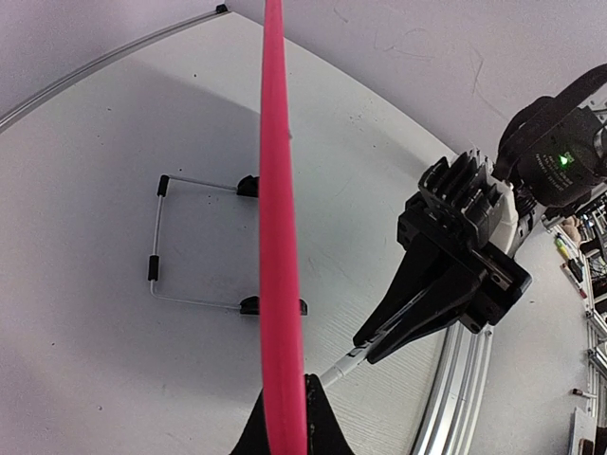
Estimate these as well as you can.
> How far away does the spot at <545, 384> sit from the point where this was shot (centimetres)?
43.5
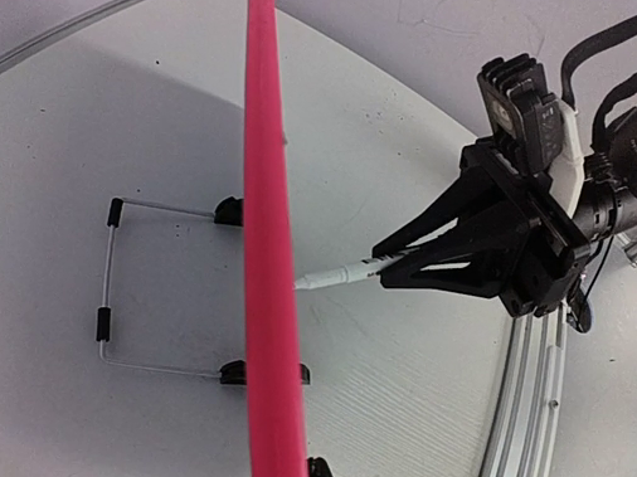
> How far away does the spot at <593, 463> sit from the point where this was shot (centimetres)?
41.3
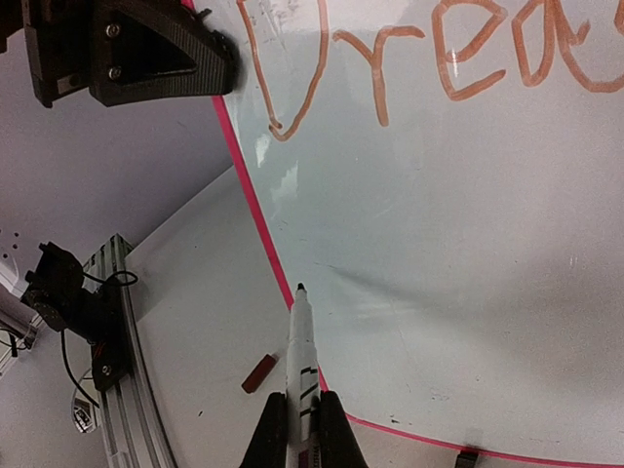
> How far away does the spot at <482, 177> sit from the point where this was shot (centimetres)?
9.6
